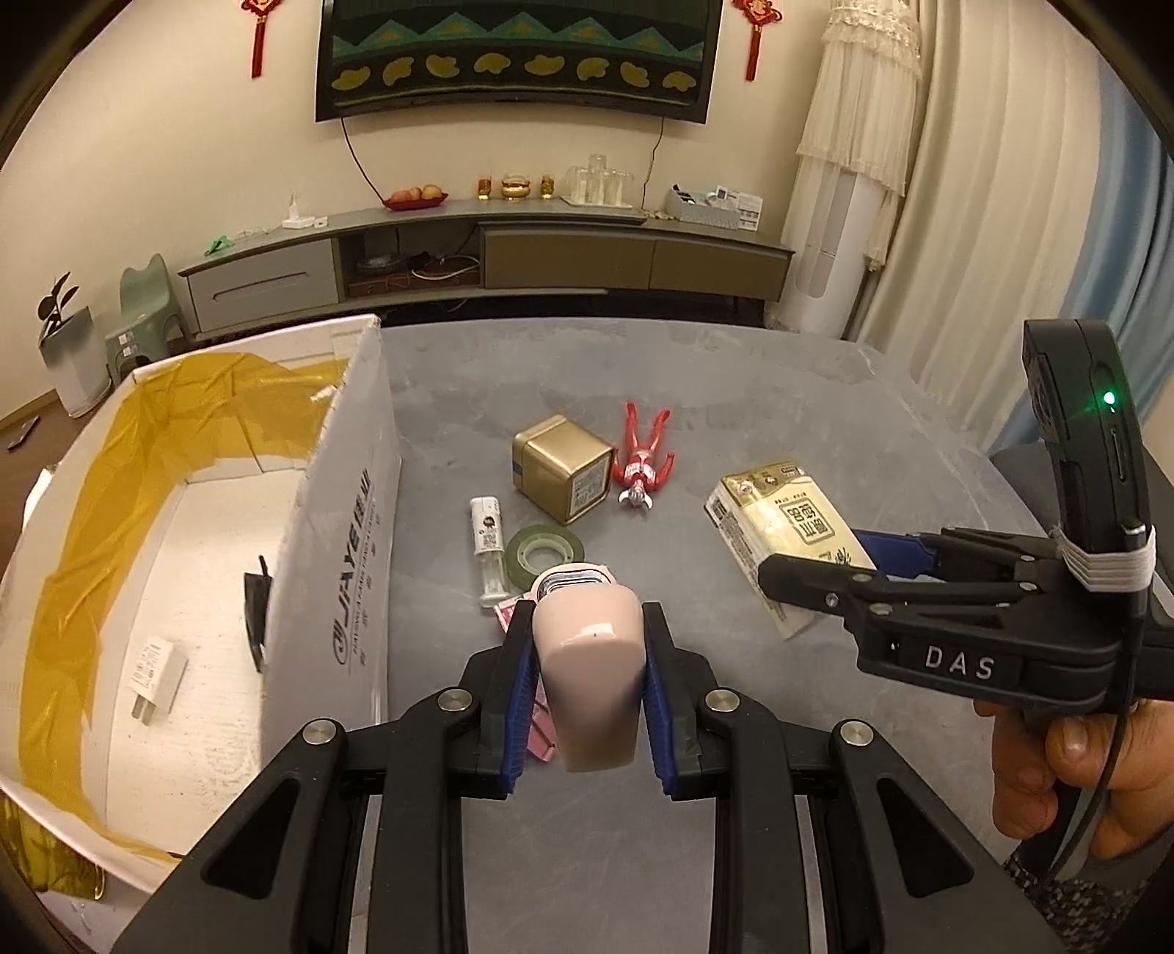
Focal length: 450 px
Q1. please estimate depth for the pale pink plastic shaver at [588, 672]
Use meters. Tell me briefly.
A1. The camera is separated from the pale pink plastic shaver at [588, 672] by 0.091m.

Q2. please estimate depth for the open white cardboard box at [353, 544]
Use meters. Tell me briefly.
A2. The camera is separated from the open white cardboard box at [353, 544] by 0.184m.

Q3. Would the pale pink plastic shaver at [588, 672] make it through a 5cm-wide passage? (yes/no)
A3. yes

